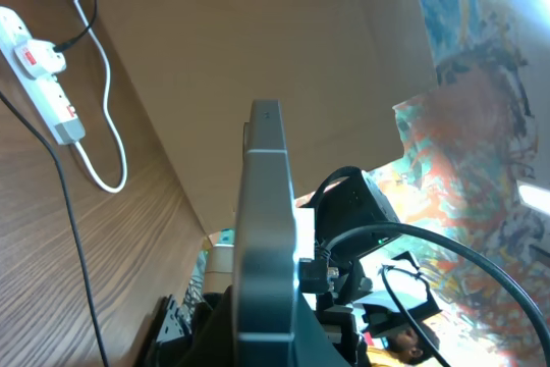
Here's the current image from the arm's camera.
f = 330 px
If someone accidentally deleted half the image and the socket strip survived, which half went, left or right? right
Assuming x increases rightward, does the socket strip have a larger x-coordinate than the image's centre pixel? no
